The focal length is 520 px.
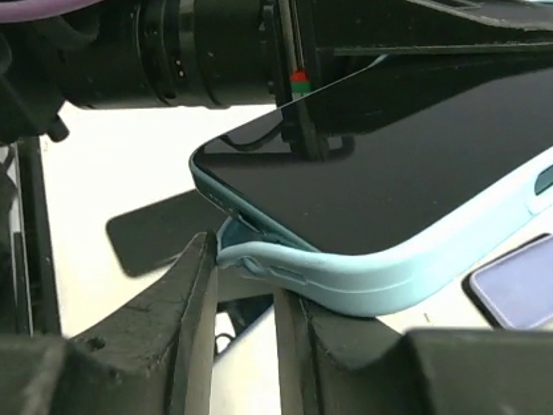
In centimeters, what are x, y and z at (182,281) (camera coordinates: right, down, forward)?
(-1.9, 1.5, 10.8)

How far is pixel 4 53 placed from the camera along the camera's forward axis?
0.678ft

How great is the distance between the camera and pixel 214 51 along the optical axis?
0.634 ft

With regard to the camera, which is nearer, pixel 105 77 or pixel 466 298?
pixel 105 77

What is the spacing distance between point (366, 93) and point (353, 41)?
0.072 ft

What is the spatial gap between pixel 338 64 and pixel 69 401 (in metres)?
0.149

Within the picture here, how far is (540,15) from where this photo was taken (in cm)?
15.0

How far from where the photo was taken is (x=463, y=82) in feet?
0.462

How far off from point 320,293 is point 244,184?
0.108 ft

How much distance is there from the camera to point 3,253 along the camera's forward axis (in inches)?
18.13

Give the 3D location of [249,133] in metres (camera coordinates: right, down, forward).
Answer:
(-0.007, -0.019, 0.136)

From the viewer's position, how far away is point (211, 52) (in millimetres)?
194

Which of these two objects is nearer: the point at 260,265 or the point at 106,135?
the point at 260,265

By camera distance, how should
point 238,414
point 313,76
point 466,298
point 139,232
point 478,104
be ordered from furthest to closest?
1. point 466,298
2. point 139,232
3. point 238,414
4. point 313,76
5. point 478,104

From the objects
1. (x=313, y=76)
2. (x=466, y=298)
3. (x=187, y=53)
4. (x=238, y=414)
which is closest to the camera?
(x=313, y=76)

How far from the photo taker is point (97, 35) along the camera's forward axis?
204mm

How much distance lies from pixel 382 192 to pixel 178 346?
49 mm

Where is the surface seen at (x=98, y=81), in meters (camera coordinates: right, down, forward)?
(-0.075, -0.053, 0.216)

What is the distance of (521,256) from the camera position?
596mm

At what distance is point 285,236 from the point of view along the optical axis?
0.099 m

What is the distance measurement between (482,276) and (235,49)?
467mm

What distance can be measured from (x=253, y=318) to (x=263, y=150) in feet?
1.280
